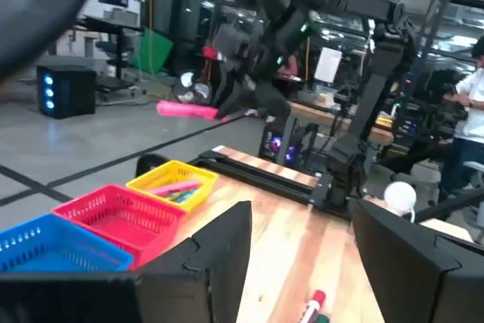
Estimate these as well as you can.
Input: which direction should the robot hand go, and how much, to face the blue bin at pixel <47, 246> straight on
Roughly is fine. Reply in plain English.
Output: Roughly 13in left and 7in down.
